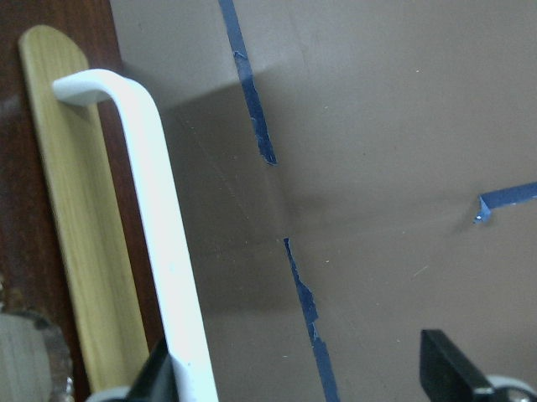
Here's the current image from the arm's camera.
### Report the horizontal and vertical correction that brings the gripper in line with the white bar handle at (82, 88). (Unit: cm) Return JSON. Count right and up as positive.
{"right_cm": -8.4, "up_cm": 10.3}

